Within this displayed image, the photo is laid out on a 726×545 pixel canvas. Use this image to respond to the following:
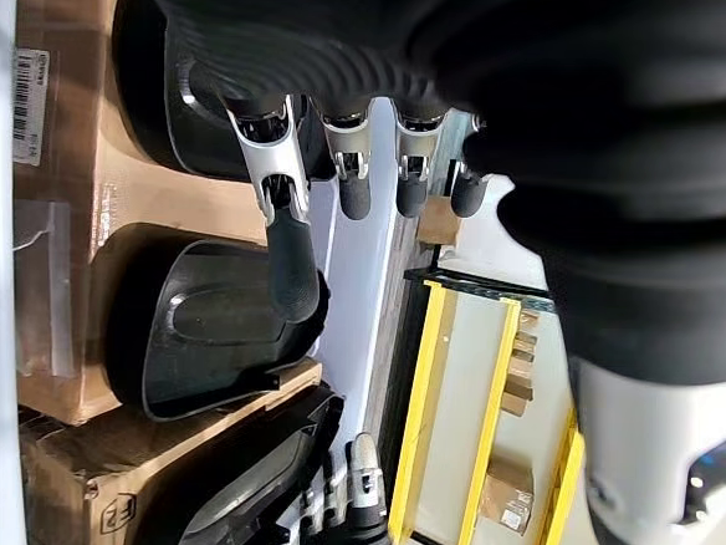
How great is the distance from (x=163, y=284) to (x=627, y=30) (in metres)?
0.308

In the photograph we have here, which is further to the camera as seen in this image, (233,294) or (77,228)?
(233,294)

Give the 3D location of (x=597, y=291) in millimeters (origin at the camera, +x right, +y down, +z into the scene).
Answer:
(33, 3, 54)

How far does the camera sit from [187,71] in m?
0.287

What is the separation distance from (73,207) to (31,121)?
0.064 meters

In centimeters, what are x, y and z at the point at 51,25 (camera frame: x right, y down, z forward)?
(-20.1, -16.0, 26.5)

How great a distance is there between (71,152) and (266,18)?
270mm

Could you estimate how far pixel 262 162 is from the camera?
121mm

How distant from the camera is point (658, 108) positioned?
0.140 ft

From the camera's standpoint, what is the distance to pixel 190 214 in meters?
0.338

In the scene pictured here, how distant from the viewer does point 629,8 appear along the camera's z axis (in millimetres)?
40

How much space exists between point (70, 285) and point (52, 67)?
0.471 feet

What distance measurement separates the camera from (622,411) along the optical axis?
59mm

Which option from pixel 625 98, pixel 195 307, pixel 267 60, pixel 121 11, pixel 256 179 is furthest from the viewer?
pixel 195 307

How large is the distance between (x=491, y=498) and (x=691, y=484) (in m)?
1.501

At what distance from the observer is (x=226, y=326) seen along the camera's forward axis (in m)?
0.386

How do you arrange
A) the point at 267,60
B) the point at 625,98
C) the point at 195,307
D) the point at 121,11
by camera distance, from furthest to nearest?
the point at 195,307, the point at 121,11, the point at 267,60, the point at 625,98

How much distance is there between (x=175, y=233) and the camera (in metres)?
0.328

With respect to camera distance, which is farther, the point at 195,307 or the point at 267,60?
the point at 195,307

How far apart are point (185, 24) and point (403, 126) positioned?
9.2 centimetres

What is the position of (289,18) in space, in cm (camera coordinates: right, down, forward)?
(-1.2, -4.2, 6.7)

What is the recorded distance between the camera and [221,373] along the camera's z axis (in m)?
0.391

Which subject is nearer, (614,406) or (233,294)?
(614,406)
